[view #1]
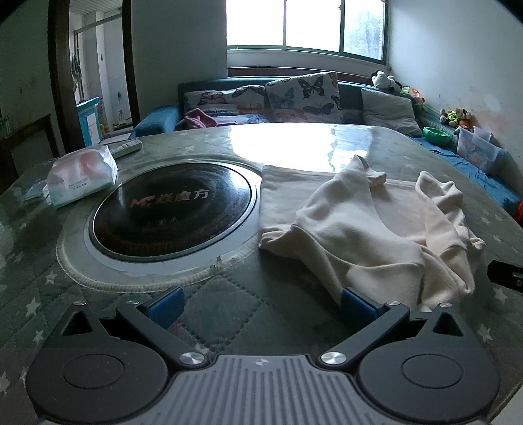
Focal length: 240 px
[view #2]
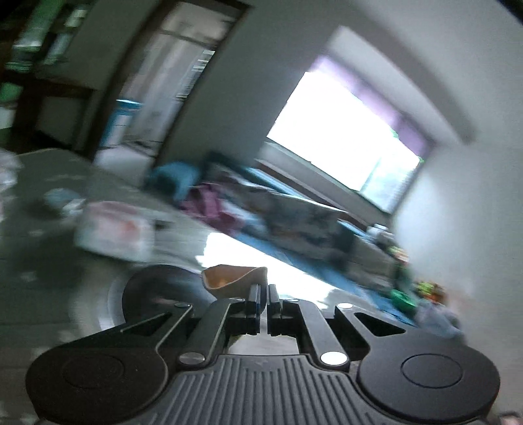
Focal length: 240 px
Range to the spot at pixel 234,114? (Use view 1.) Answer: approx. 159.4 cm
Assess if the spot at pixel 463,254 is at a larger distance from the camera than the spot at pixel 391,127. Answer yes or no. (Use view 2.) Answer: no
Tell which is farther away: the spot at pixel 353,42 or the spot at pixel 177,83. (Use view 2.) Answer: the spot at pixel 177,83
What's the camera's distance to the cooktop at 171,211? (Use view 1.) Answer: approx. 27.1 cm
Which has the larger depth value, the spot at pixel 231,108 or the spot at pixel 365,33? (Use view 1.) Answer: the spot at pixel 365,33
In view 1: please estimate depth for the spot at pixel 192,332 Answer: approx. 15.5 cm
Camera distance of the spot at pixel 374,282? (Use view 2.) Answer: approx. 204.4 cm
